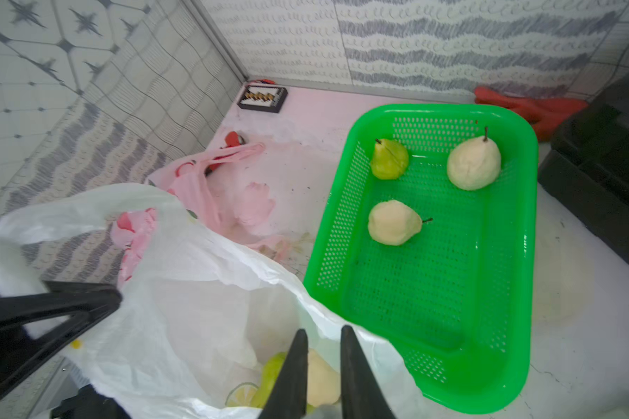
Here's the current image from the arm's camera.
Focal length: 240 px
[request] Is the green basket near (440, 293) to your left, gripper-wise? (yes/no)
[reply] no
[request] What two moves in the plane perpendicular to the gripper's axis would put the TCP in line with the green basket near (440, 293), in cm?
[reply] 18.3 centimeters right and 18.9 centimeters down
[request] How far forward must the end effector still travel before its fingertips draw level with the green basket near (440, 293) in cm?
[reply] 21.0 centimeters
